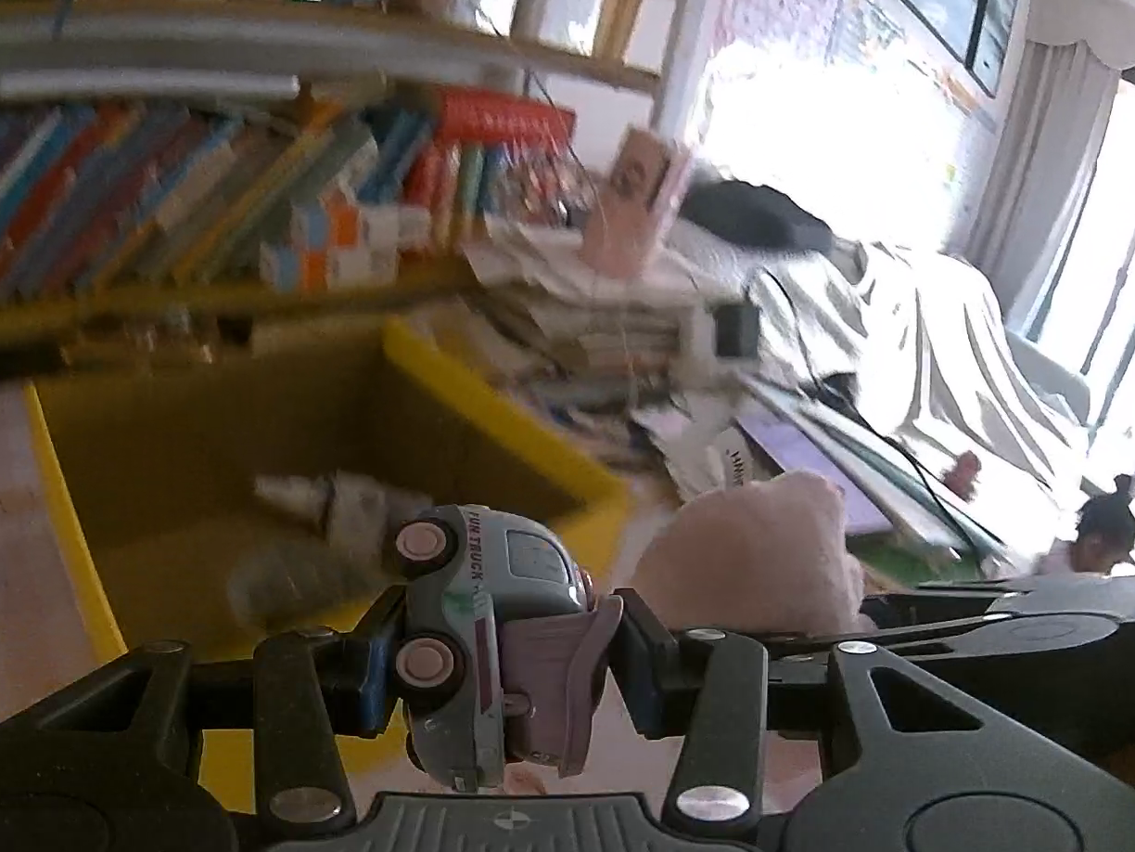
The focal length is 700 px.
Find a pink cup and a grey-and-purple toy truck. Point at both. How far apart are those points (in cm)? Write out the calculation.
Pink cup: pixel (641, 194), depth ≈ 69.6 cm
Grey-and-purple toy truck: pixel (483, 630), depth ≈ 12.3 cm
Difference across the image ≈ 32.8 cm
Depth difference = 69.6 - 12.3 = 57.3 cm
Total distance = √(difference across the image² + depth difference²) = √(32.8² + 57.3²) = 66.0 cm
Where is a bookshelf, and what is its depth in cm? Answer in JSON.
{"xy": [163, 194], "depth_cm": 59.4}
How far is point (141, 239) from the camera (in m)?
0.603
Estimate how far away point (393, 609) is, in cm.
12.7
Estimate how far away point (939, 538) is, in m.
0.489
